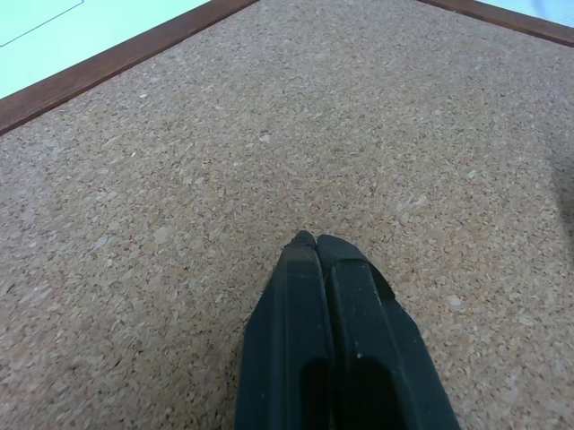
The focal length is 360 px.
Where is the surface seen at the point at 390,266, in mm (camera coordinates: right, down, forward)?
(30, 15, 105)

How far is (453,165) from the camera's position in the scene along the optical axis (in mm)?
132

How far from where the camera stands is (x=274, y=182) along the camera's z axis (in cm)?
12.3

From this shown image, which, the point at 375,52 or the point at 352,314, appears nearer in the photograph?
the point at 352,314

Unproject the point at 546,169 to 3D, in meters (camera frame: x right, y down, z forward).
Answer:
(0.097, -0.018, 0.132)

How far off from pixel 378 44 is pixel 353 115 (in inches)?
2.49

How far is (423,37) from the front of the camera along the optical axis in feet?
0.62

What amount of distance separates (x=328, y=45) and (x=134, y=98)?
99 millimetres

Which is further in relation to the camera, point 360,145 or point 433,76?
point 433,76

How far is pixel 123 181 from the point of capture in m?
0.12

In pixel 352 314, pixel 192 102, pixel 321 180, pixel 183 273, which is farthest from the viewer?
pixel 192 102

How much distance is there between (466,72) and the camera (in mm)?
170

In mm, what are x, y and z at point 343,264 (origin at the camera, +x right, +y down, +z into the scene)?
(12, 10, 78)

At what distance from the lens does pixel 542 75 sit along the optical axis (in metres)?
0.17

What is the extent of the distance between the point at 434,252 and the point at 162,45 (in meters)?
0.16

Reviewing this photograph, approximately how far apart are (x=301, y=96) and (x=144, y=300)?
105 mm

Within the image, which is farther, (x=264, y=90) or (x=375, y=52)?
(x=375, y=52)

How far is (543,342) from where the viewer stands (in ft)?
0.31

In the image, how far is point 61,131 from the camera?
0.442 feet

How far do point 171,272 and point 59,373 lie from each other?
3.5cm

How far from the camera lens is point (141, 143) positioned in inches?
5.21

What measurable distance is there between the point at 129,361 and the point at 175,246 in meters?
0.03

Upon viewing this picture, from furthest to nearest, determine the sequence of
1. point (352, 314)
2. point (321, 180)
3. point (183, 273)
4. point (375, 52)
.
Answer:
point (375, 52), point (321, 180), point (183, 273), point (352, 314)
